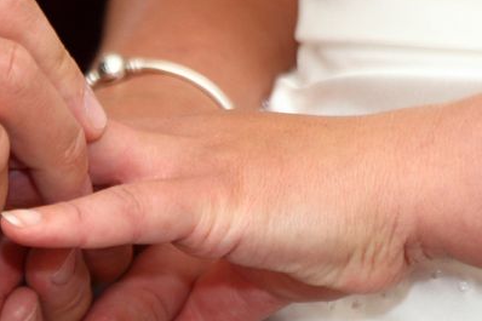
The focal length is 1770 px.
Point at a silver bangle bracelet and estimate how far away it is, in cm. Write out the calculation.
Location: (147, 66)
Edges: (97, 64), (230, 99)
Size in pixels = sqrt((230 - 97)^2 + (99 - 64)^2) = 138 px
True size: about 5.0 cm
Depth = focal length * true size / size in pixels = 1770 * 5.0 / 138 = 64.1 cm
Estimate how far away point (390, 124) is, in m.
0.537
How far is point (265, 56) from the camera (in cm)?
67.2
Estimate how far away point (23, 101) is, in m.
0.506
